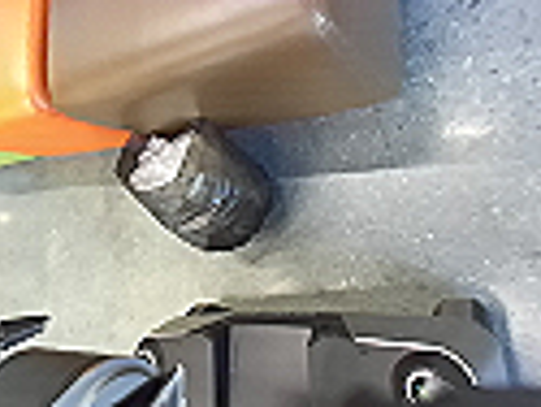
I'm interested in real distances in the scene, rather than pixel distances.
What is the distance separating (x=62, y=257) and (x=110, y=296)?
12.99 inches

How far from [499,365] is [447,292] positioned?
225 mm

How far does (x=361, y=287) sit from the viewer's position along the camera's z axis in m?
0.84

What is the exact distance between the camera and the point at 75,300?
55.28 inches

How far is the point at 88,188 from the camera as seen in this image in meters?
1.39

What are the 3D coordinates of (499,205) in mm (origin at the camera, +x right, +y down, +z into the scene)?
(410, 4, 722)

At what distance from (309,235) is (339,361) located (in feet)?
1.19

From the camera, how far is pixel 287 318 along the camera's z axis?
72.0 centimetres

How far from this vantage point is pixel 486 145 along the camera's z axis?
736mm

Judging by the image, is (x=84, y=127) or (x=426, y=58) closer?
(x=426, y=58)

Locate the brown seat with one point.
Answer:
(222,54)

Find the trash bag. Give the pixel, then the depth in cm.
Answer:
[218, 205], 78.1 cm

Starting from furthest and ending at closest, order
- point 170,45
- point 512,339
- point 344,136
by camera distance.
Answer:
point 344,136
point 512,339
point 170,45

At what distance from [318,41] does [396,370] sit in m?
0.44

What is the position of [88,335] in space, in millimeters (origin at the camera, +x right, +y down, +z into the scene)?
(-644, 469, 1351)

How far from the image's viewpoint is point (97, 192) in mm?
1364

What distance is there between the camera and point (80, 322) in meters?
1.39

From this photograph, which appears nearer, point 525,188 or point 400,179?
point 525,188

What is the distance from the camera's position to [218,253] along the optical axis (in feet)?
3.42
